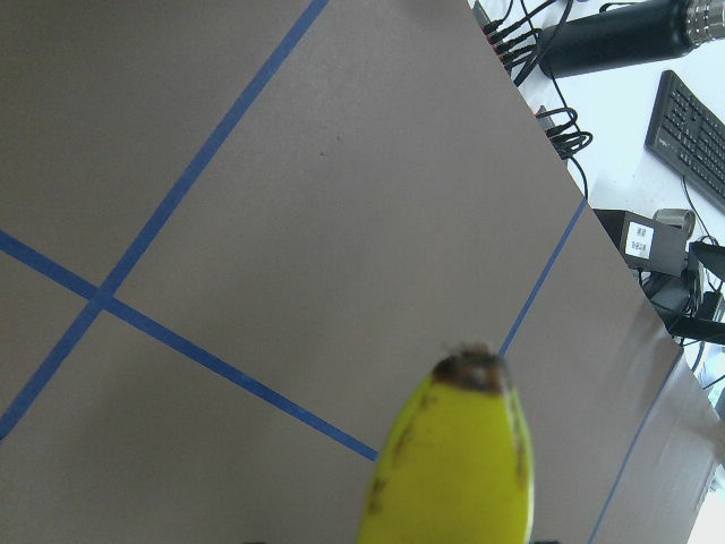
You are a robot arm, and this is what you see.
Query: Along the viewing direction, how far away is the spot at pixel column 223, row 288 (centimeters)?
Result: Roughly 39.8 centimeters
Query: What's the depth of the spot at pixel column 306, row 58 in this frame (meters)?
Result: Roughly 0.411 meters
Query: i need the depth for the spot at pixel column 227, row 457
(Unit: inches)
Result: Roughly 16.5 inches
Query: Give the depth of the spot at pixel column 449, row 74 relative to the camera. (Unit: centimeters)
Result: Roughly 49.9 centimeters
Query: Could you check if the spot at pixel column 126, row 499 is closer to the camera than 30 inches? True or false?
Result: True
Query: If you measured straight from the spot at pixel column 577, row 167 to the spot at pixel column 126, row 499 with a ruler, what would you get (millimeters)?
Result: Roughly 676 millimeters
